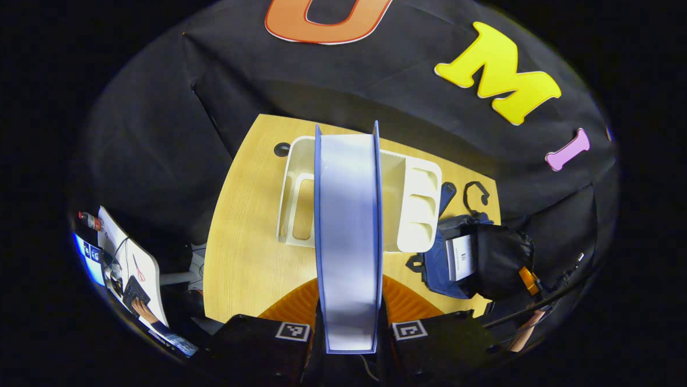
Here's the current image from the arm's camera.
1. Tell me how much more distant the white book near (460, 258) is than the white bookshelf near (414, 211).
3.6 inches.
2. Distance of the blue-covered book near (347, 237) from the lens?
4.0 inches.
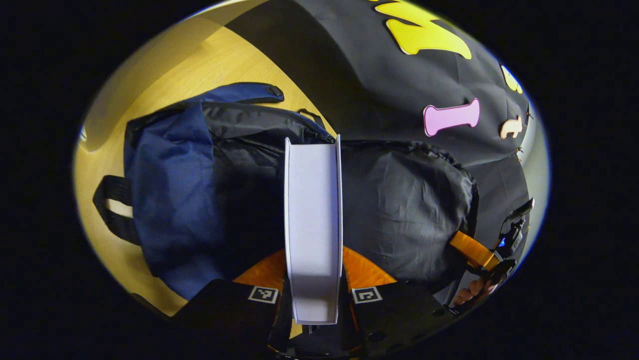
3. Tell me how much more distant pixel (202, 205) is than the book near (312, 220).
1.2 inches.
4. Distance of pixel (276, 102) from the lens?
11.7 inches.
